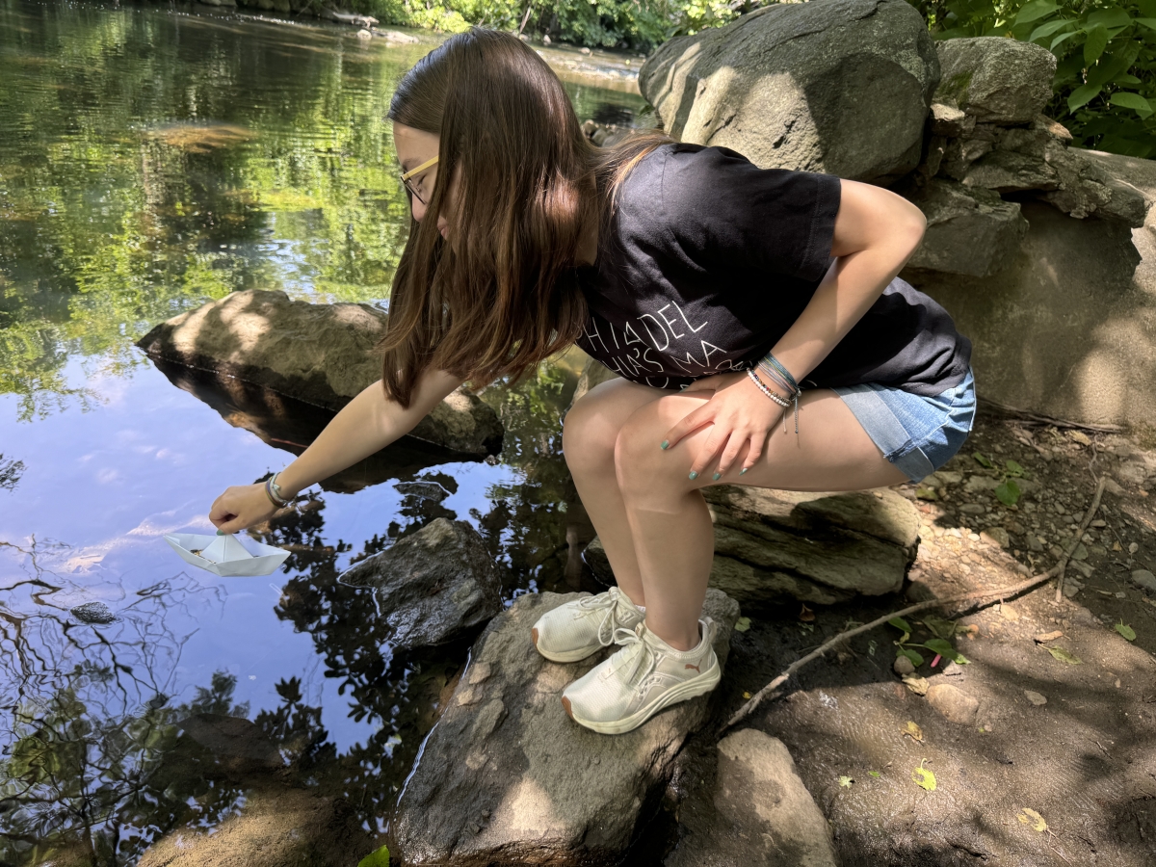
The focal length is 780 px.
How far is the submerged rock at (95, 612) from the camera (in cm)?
202.3
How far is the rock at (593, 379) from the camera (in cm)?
315.1
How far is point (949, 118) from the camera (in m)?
2.940
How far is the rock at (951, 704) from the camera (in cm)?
193.6
